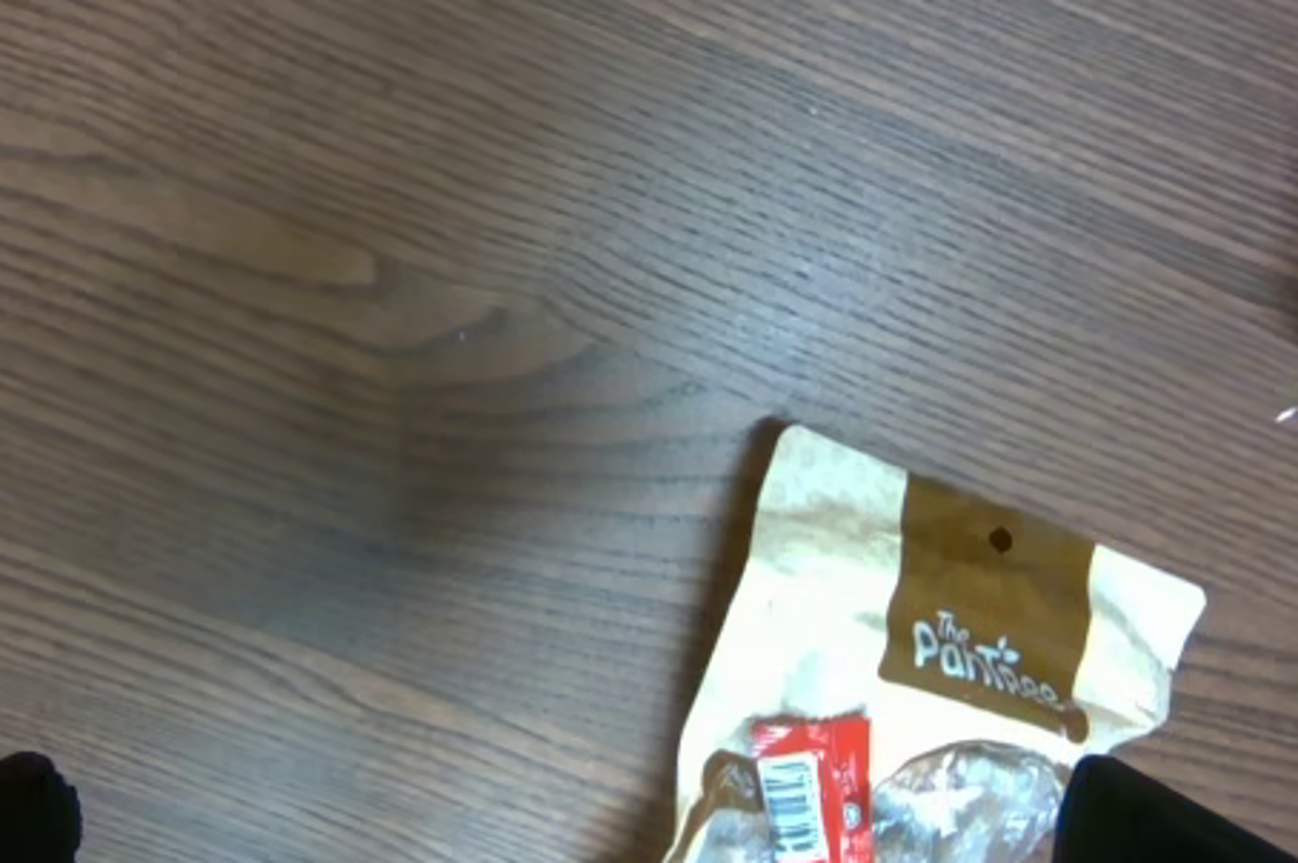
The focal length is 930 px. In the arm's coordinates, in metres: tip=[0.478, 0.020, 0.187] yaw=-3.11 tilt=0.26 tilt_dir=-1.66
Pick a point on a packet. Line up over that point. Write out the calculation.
Packet: pixel (933, 618)
Going straight down, the gripper lands at: (525, 466)
Gap right in the picture ~ 0.116 m
Gap up in the picture ~ -0.037 m
Picture right, in the arm's axes = (cos(yaw), sin(yaw)) = (cos(-3.11), sin(-3.11)) = (-1.000, -0.032)
Picture up, in the arm's axes = (-sin(yaw), cos(yaw)) = (0.032, -1.000)
Move = gap right * picture right + gap up * picture up = 0.116 * (-1.000, -0.032) + (-0.037) * (0.032, -1.000) = (-0.117, 0.033) m
Target = tip + move = (0.478, 0.020) + (-0.117, 0.033) = (0.361, 0.053) m
Length of the move = sqrt((-0.117)**2 + 0.033**2) = 0.122 m
Lined up to begin with (within 0.02 m)? 0.122 >= 0.02, so no
